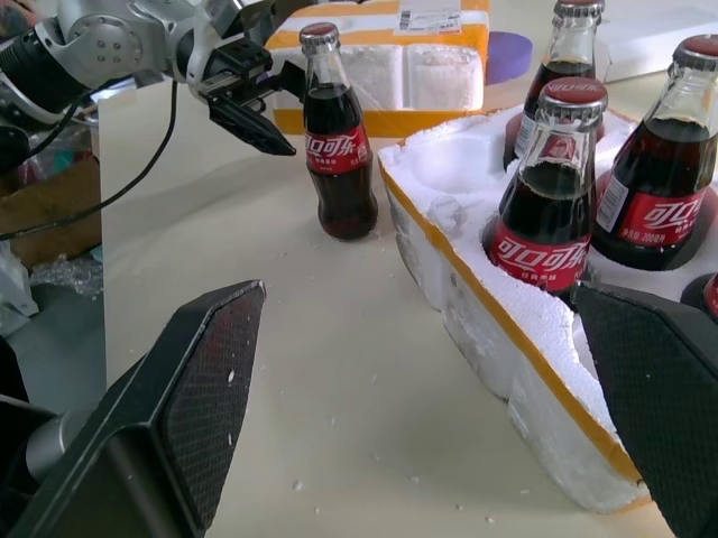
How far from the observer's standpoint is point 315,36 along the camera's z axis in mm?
301

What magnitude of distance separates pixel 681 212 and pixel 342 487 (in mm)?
237

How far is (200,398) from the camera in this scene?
66 mm

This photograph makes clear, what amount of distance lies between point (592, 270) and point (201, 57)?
325mm

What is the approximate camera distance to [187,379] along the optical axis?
6.3 cm

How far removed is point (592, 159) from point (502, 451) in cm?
16.7

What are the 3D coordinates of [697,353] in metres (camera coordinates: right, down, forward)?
(0.050, 0.012, 0.064)

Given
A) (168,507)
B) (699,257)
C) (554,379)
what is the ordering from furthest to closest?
1. (699,257)
2. (554,379)
3. (168,507)

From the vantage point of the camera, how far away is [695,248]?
0.788 ft

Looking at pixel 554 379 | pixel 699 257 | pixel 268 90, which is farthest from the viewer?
pixel 268 90

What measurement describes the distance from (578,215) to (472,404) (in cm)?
13.3

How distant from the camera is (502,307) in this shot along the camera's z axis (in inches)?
8.43

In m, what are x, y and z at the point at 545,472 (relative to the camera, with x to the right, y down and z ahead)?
(0.107, 0.113, 0.244)

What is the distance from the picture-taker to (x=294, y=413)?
0.973 feet

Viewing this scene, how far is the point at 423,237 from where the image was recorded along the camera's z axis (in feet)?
0.93

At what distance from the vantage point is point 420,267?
32.5cm

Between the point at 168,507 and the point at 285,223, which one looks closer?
the point at 168,507

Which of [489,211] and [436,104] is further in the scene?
[436,104]

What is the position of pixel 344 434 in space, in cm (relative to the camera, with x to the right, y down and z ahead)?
(-0.5, 10.5, 28.1)

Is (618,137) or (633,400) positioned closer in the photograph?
(633,400)

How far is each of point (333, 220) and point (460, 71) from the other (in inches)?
8.20

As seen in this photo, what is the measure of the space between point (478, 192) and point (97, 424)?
0.861 feet

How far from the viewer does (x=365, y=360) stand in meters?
0.32
